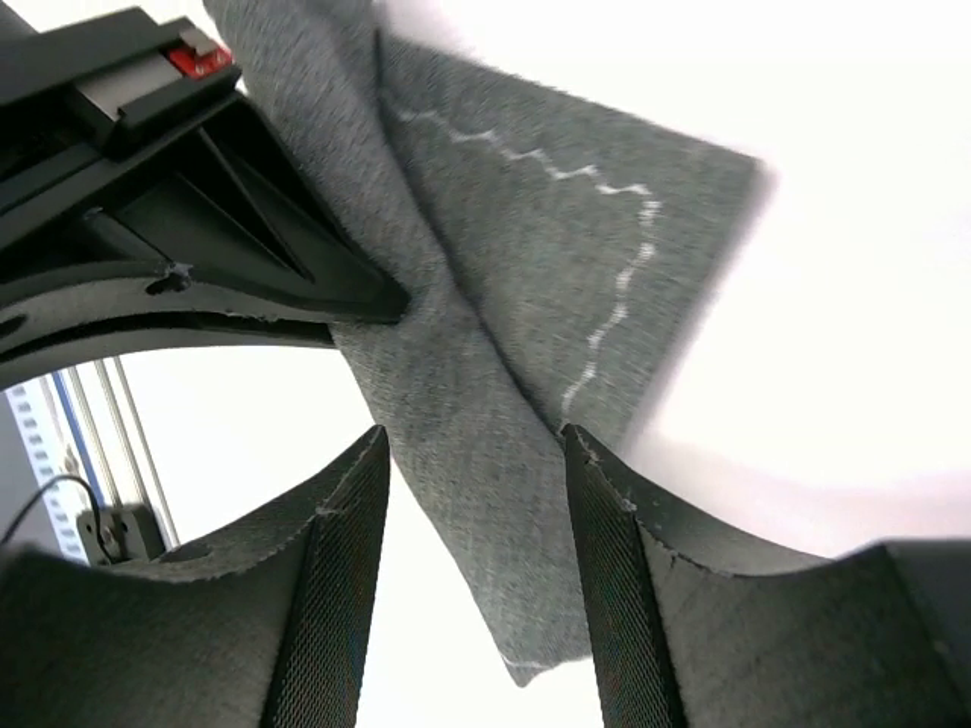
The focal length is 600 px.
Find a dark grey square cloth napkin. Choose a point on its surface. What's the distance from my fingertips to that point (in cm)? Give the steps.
Where the fingertips would meet: pixel (474, 448), depth ≈ 14.9 cm
Dark grey square cloth napkin: pixel (551, 228), depth ≈ 19.3 cm
Forward = object depth - fingertip depth = 19.3 - 14.9 = 4.4 cm
Right of the fingertips ≈ 2.4 cm
Down from the fingertips ≈ -6.5 cm
Straight-line distance = sqrt(forward^2 + right^2 + down^2) = sqrt(4.4^2 + 2.4^2 + (-6.5)^2) = 8.2 cm
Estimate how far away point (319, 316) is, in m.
0.175
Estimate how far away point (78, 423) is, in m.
0.353
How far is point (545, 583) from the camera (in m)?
0.189
